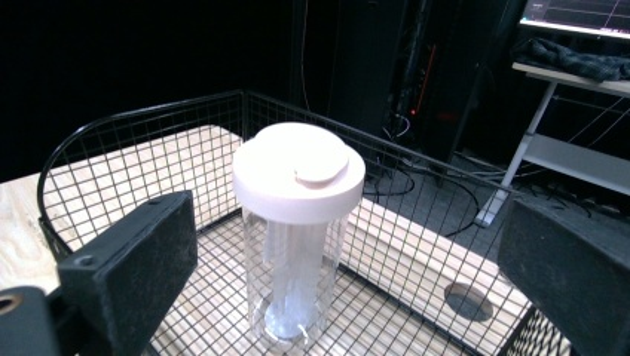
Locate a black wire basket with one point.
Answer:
(118, 149)

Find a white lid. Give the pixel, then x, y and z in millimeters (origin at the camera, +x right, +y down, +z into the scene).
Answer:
(296, 196), at (-10, 10, 176)

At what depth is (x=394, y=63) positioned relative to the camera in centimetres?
146.8

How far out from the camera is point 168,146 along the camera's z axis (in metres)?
0.575

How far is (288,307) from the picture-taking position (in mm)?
235

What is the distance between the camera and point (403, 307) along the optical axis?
32.5cm

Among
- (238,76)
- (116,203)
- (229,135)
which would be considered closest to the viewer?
(116,203)

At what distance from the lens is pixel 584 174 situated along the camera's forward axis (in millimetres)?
1562

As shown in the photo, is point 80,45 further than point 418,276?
Yes

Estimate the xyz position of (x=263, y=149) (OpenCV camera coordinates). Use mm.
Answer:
(-31, -18, 200)

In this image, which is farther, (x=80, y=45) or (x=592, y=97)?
(x=592, y=97)

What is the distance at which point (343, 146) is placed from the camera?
0.207 m

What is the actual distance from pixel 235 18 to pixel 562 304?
1361 mm

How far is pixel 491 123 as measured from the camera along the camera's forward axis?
68.31 inches

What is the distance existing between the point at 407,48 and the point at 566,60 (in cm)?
78.7

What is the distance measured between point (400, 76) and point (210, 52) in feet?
3.401

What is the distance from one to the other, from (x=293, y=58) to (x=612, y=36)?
1.313 metres

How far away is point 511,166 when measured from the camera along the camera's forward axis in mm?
1697

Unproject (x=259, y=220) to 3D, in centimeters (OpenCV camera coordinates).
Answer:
(-3.4, 2.6, 19.8)
